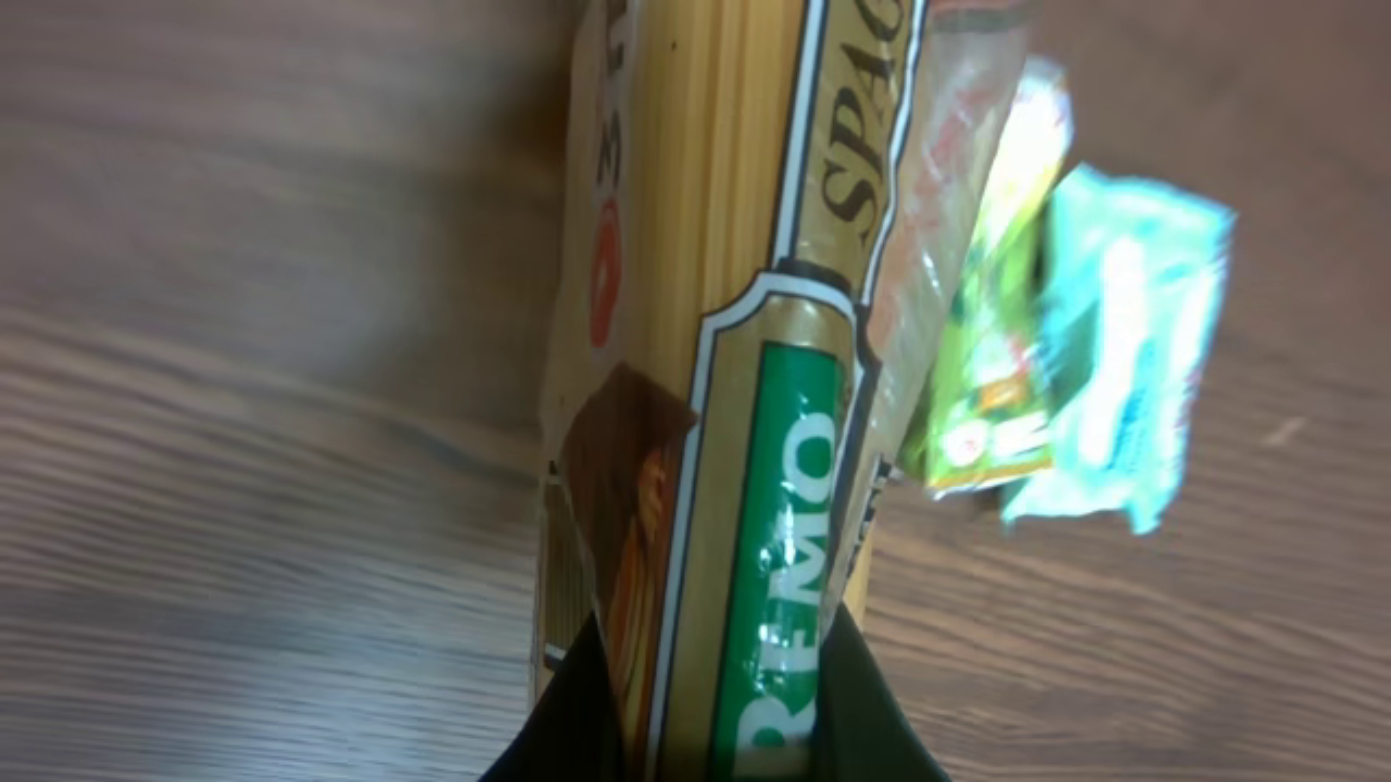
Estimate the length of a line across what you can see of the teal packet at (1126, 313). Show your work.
Physical size ≈ 12.4 cm
Edges: (1095, 511), (1147, 181)
Size in pixels = sqrt((1147 - 1095)^2 + (511 - 181)^2) = 334 px
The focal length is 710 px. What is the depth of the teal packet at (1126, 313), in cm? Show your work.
Distance = focal length * physical size / size in pixels = 710 * 12.4 / 334 = 26.4 cm
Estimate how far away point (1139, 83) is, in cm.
27.1
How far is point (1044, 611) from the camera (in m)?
0.297
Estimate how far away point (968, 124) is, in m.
0.115
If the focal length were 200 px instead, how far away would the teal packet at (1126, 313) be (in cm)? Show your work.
Distance = focal length * physical size / size in pixels = 200 * 12.4 / 334 = 7.4 cm
